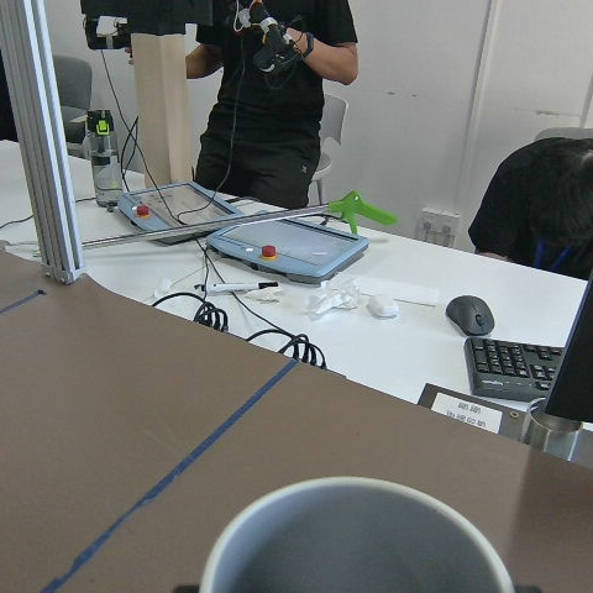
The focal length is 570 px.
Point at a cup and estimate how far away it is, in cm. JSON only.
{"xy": [345, 534], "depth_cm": 16.8}
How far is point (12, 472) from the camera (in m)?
0.54
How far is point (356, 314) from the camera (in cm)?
101.9
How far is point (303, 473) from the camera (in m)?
0.55
